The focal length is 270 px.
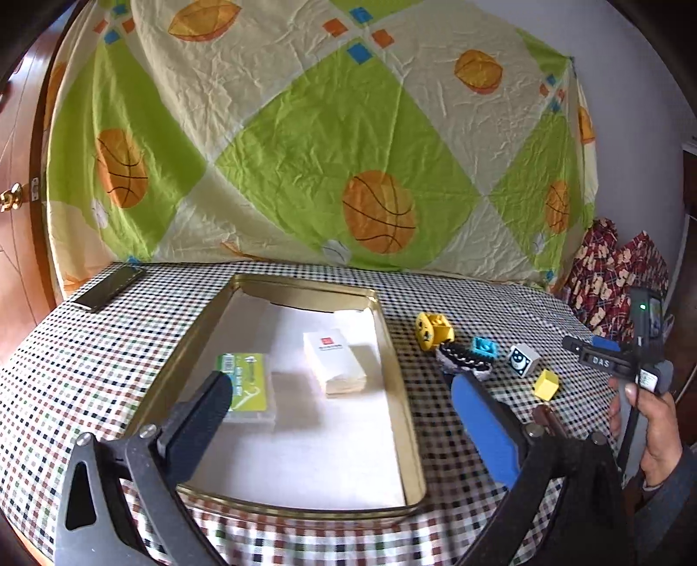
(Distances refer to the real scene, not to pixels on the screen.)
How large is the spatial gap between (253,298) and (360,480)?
277 millimetres

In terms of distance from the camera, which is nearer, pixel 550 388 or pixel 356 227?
pixel 550 388

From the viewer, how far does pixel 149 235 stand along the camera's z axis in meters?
0.403

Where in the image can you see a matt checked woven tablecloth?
(109, 370)

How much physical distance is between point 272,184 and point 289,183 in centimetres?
3.1

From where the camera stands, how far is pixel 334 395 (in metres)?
0.242

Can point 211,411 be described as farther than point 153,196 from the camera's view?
No

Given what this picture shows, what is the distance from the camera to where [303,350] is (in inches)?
11.71

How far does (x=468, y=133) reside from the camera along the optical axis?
0.428m

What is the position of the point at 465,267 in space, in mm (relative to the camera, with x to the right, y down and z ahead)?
(296, -71, 583)

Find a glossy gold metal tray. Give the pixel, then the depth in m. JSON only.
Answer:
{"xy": [398, 383], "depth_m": 0.214}

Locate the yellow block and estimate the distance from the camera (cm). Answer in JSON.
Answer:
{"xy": [546, 385], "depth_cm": 25.6}

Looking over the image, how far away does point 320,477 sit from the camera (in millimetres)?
163

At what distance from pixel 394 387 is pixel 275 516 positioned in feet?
0.491

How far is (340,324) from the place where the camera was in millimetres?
359

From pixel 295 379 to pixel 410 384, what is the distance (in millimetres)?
126

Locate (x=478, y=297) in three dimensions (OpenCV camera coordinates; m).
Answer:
(0.301, -0.001, 0.529)

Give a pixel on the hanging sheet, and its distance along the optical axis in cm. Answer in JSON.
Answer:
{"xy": [305, 130], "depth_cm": 38.3}

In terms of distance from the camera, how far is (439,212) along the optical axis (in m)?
0.500

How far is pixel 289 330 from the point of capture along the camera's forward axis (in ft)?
1.074

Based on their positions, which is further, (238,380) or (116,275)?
(116,275)
